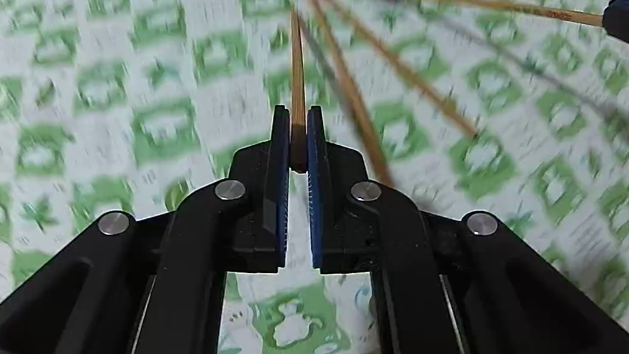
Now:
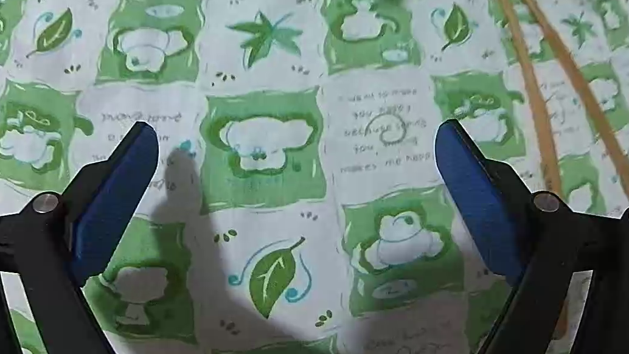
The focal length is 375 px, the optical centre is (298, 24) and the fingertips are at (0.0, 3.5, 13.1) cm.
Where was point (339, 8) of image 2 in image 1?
[201, 49]
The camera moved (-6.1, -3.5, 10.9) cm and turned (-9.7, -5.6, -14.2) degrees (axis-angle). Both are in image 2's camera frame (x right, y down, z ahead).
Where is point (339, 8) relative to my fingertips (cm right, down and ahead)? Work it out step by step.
Match in image 1: (201, 49)
Lens distortion: small
With the camera's turn undone = (201, 49) rotated by (9.7, 5.6, 14.2) degrees = (243, -34)
Disparity in x = 243 - 339 = -96 px
Pixels from centre = 243 - 298 = -55 px
Depth = (focal length * move right - pixels from centre * move ahead) / disparity = (375 * (-6.1) - (-55) * 10.9) / (-96) = (-2287.5 - (-599.5)) / (-96) = -1688 / (-96) = 17.6 cm
Right of the camera = (x - centre x) * depth / focal length = (339 - 298) * 17.6 / 375 = 1.9 cm
Down from the camera = (y - centre y) * depth / focal length = (8 - 24) * 17.6 / 375 = -0.8 cm
Offset = (right, down, depth) - fingertips = (1.9, -0.8, 17.6) - (0.0, 3.5, 13.1) = (1.9, -4.3, 4.5) cm
Between the fingers? no
